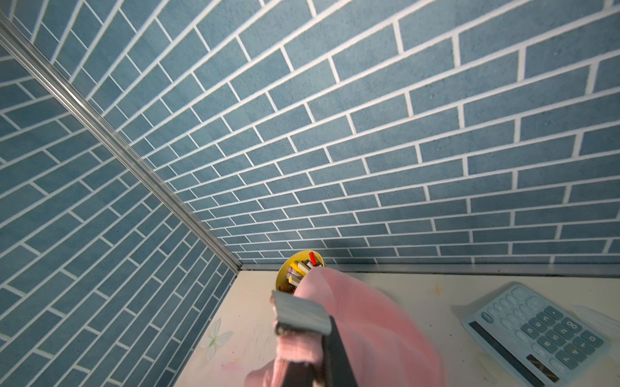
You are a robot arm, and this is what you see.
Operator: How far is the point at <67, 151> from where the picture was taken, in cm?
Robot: About 53.9 centimeters.
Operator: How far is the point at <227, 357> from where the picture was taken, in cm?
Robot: About 58.3 centimeters.
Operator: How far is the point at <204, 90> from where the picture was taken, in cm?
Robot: About 42.3 centimeters.
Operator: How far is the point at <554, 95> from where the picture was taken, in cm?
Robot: About 27.0 centimeters.
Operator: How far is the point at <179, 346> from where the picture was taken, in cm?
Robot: About 68.2 centimeters.
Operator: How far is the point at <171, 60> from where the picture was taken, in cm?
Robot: About 40.4 centimeters.
